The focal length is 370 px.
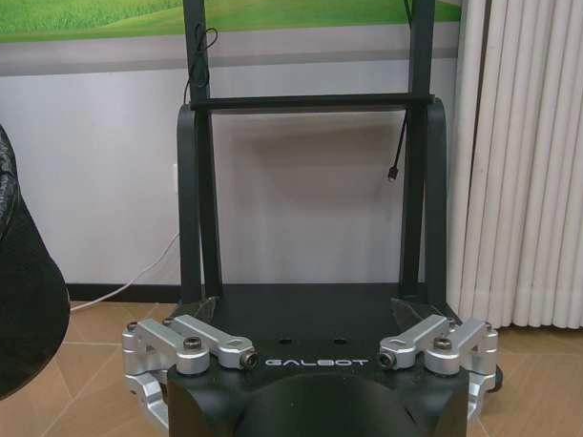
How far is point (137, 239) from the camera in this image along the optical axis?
1.138 m

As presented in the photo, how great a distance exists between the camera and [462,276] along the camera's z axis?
3.087 ft

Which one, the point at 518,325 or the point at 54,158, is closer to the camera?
the point at 518,325

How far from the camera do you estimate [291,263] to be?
44.24 inches

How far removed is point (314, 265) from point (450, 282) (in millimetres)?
377

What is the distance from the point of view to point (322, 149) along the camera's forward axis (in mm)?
1040

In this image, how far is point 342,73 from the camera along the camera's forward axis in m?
0.991

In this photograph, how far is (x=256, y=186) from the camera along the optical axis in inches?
42.36

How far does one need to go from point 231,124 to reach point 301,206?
302 mm

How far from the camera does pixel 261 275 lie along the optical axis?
1.136m

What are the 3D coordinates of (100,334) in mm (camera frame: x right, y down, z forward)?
(-522, 318, 1008)

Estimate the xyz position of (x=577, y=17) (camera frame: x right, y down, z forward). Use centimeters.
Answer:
(60.2, -42.3, 79.7)

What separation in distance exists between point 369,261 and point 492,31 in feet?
2.119

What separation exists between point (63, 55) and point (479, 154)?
3.674 ft

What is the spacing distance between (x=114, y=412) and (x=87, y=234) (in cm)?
60.7

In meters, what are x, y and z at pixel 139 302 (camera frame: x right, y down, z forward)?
(-0.483, 0.269, 1.178)

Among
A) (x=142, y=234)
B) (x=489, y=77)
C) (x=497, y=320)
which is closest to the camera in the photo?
(x=489, y=77)

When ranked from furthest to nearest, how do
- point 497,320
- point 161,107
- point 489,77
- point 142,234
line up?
1. point 142,234
2. point 161,107
3. point 497,320
4. point 489,77

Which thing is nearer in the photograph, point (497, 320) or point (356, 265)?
point (497, 320)

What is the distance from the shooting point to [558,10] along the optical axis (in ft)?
2.622

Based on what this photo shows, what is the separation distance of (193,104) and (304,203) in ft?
1.474

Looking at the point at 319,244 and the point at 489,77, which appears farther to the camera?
the point at 319,244

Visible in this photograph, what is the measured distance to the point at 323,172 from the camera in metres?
1.055
